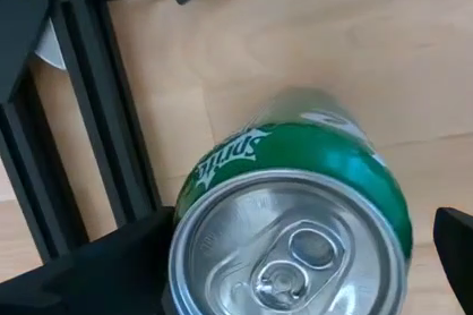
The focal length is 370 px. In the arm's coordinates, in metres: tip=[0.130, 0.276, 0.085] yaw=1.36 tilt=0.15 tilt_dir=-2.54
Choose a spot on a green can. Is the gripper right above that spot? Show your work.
Green can: pixel (290, 250)
Spot straight below the gripper: (304, 221)
Error right in the image ≈ -0.002 m
Error up in the image ≈ 0.004 m
Image right, in the arm's axes = (cos(yaw), sin(yaw)) = (cos(1.36), sin(1.36)) = (0.209, 0.978)
Image up, in the arm's axes = (-sin(yaw), cos(yaw)) = (-0.978, 0.209)
Move = error right × image right + error up × image up = -0.002 × (0.209, 0.978) + 0.004 × (-0.978, 0.209) = (-0.004, -0.001) m
Goal = tip + move = (0.130, 0.276) + (-0.004, -0.001) = (0.126, 0.275) m
Distance to move = √((-0.004)² + (-0.001)²) = 0.004 m
Lined up (within 0.02 m)? 0.004 < 0.02, so yes
